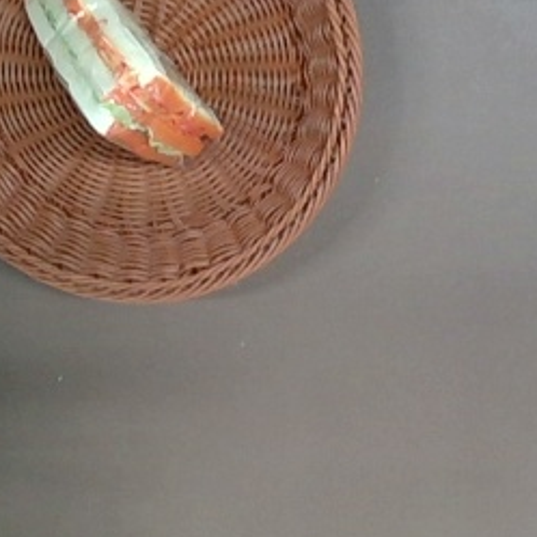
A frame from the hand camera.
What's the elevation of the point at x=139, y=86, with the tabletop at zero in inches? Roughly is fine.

5 in

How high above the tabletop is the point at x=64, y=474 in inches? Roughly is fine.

0 in

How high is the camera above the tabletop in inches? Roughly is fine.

24 in

